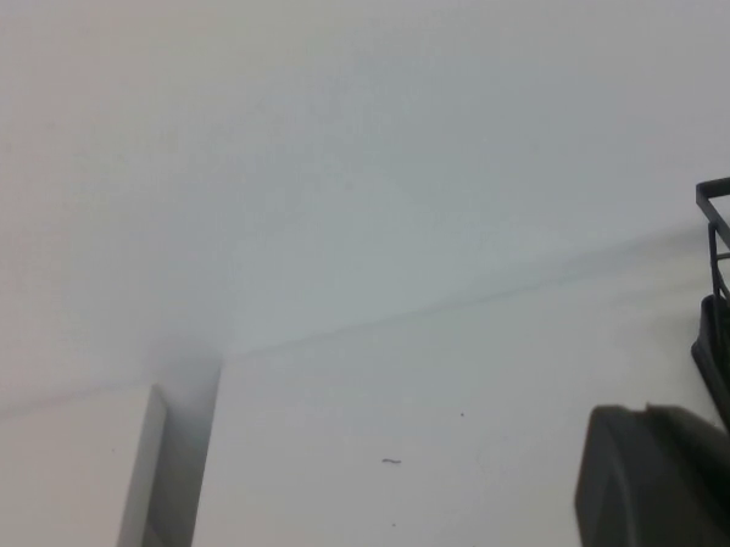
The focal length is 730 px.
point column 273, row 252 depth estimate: 588 millimeters
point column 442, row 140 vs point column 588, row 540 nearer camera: point column 588, row 540
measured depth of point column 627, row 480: 88 millimeters
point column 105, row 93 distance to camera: 507 millimeters
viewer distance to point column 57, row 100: 507 millimeters
